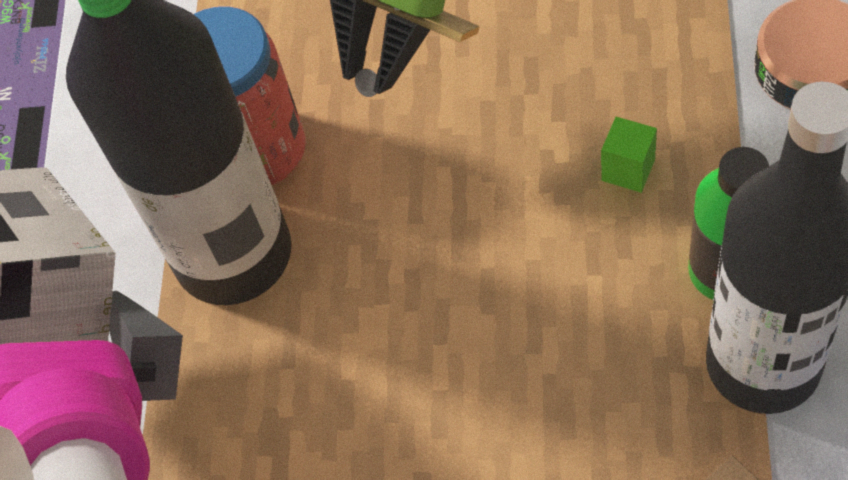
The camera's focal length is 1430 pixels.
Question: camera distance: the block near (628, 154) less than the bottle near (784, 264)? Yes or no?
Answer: No

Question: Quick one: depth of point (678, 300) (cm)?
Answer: Roughly 97.5 cm

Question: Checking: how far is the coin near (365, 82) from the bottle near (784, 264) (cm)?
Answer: Roughly 33.2 cm

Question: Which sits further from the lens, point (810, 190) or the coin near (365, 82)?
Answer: The coin near (365, 82)

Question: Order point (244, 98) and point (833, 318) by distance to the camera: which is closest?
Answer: Point (833, 318)

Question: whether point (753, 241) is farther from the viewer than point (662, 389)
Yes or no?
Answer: No

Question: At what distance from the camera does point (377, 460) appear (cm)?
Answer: Roughly 94.5 cm

